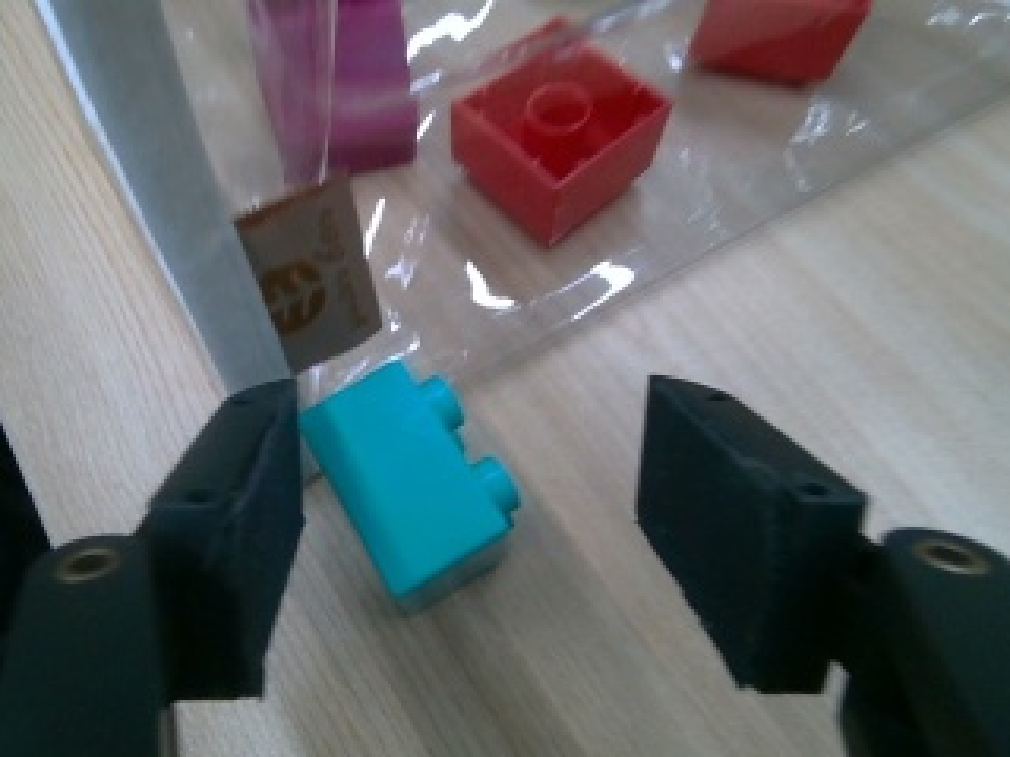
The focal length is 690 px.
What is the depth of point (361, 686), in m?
0.118
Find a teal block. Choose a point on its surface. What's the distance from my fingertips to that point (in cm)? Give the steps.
Where the fingertips would meet: at (466, 431), depth ~ 11.2 cm
Teal block: at (430, 503), depth ~ 9.8 cm
Forward = object depth - fingertip depth = 9.8 - 11.2 = -1.4 cm
Right of the fingertips ~ -0.6 cm
Down from the fingertips ~ 0.9 cm
Straight-line distance = sqrt(forward**2 + right**2 + down**2) = sqrt((-1.4)**2 + (-0.6)**2 + 0.9**2) = 1.8 cm
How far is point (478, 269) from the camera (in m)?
0.149
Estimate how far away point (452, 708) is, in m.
0.115
